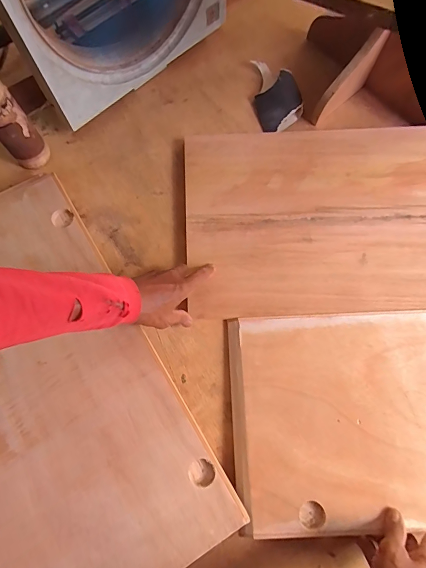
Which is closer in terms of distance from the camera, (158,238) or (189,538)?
(189,538)

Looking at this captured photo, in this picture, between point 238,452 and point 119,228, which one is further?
point 119,228

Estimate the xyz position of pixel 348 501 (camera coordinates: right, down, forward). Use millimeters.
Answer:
(185, 297, 477)

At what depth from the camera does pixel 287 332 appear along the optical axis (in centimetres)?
55.4

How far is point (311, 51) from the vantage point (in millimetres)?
708

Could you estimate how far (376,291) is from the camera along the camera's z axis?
1.871ft

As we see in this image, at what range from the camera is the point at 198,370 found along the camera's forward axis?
1.835 ft

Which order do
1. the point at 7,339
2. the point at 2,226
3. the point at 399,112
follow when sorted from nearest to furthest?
the point at 7,339
the point at 2,226
the point at 399,112

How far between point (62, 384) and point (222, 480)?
0.258 m

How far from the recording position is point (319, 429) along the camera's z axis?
0.507 metres

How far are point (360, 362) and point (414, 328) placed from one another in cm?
10.6

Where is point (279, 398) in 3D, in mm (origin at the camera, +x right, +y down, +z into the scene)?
(99, 170, 521)

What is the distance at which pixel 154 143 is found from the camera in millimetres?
673

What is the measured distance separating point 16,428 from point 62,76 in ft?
1.788

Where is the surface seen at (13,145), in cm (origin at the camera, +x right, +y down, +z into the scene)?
(-33.8, -23.5, 59.0)

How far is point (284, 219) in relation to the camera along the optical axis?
23.80 inches

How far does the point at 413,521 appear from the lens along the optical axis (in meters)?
0.468

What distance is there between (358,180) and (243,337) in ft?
1.137

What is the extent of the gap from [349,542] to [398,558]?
0.324 ft

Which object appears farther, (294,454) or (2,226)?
(2,226)

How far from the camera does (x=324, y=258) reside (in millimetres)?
584

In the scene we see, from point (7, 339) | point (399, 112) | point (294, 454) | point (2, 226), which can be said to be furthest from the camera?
point (399, 112)

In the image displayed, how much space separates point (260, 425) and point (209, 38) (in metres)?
0.771
